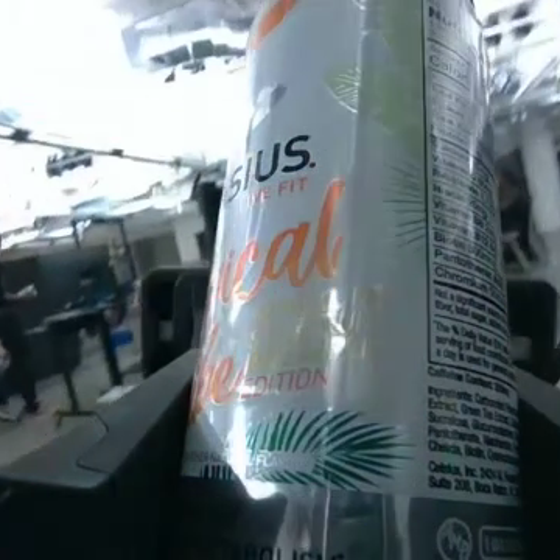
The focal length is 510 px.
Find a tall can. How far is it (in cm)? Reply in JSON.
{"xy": [350, 453], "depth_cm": 6.6}
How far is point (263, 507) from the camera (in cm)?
6.6
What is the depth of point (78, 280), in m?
4.263
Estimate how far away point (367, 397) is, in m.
0.069
